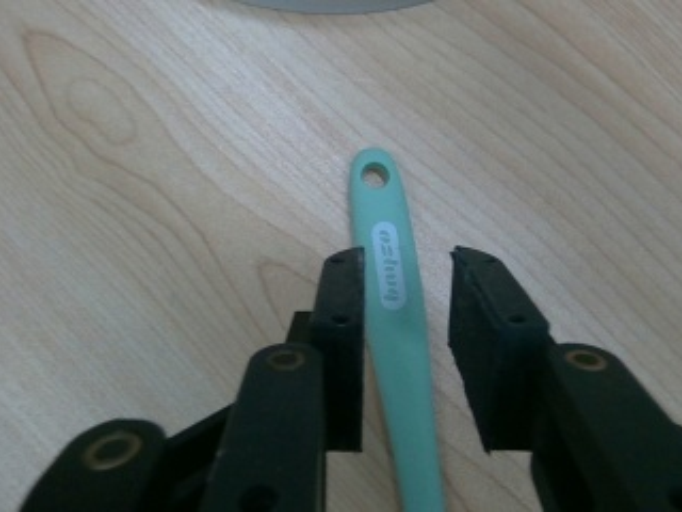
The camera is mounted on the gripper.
real distance pixel column 320, row 52 to pixel column 131, row 82	5.8cm
Distance (pixel column 52, row 274, pixel column 674, row 237)	18.9cm
camera range to pixel column 131, row 82	14.3cm
pixel column 195, row 323 distance from viewpoint	13.8cm
